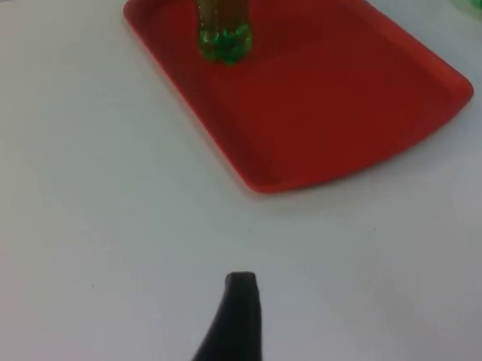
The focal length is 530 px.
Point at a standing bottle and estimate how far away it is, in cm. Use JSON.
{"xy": [221, 6], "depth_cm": 53.2}
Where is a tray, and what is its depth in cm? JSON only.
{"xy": [343, 119], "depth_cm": 52.8}
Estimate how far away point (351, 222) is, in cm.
45.6
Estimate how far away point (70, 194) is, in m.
0.494
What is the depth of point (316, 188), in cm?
48.2
